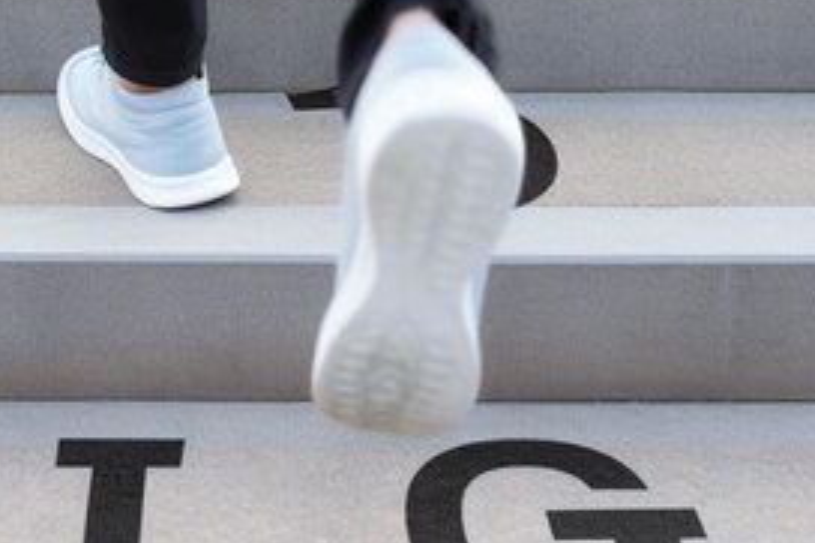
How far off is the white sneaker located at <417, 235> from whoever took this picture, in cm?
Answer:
~182.4 centimetres
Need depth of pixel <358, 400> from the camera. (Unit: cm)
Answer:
~192.3 centimetres
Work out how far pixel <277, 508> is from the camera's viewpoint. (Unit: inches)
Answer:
~92.0 inches
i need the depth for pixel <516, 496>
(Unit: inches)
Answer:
~92.9 inches
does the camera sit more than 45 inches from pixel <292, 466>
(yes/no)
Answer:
yes
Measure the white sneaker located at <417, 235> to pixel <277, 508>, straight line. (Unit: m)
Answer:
~0.574 metres
